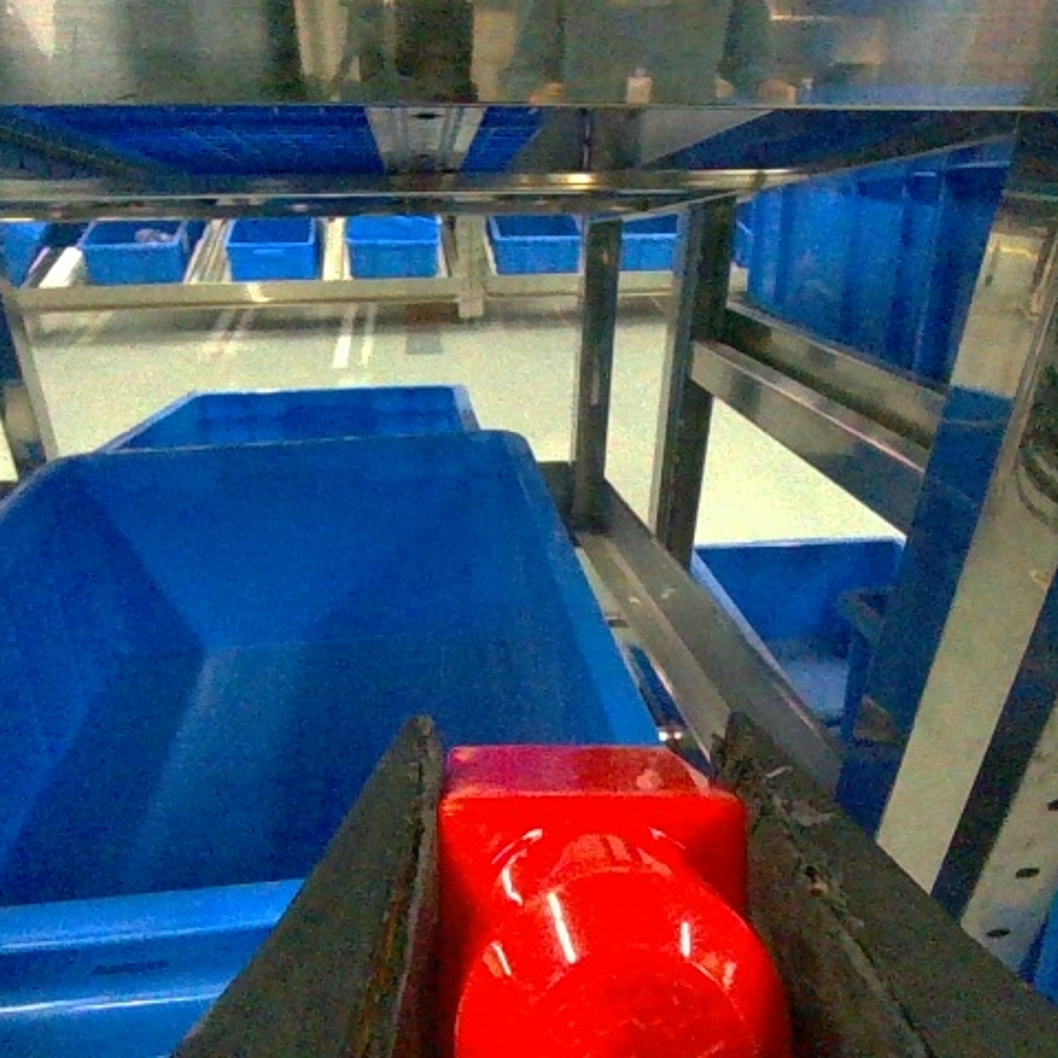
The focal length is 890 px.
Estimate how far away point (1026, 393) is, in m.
0.284
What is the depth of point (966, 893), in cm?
46.7
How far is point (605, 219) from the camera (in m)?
0.922
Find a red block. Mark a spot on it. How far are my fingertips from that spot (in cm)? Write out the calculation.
Where the fingertips would meet: pixel (580, 752), depth ≈ 10.1 cm
Red block: pixel (596, 915), depth ≈ 6.9 cm
Forward = object depth - fingertip depth = 6.9 - 10.1 = -3.2 cm
Right of the fingertips ≈ -0.2 cm
Down from the fingertips ≈ 0.6 cm
Total distance = √(forward² + right² + down²) = √((-3.2)² + (-0.2)² + 0.6²) = 3.3 cm
